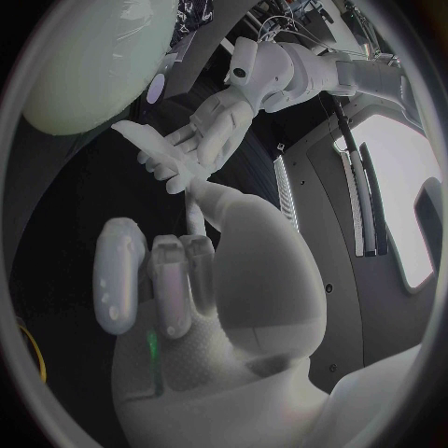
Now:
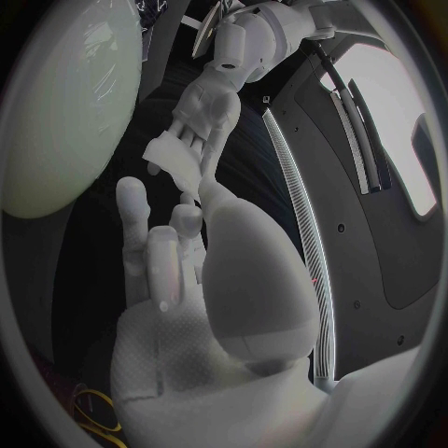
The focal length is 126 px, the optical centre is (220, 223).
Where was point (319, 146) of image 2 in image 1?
[321, 203]
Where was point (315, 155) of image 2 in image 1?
[315, 211]
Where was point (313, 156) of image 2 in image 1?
[313, 211]
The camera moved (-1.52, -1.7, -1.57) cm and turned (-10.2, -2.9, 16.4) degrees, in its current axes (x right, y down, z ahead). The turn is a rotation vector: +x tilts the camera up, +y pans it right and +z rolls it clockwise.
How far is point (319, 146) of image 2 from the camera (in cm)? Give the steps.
Match in image 1: (321, 203)
Lens distortion: too large to triangulate
Estimated depth ≈ 117.8 cm
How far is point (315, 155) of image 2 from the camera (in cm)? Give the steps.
Match in image 1: (315, 211)
Lens distortion: too large to triangulate
Estimated depth ≈ 123.7 cm
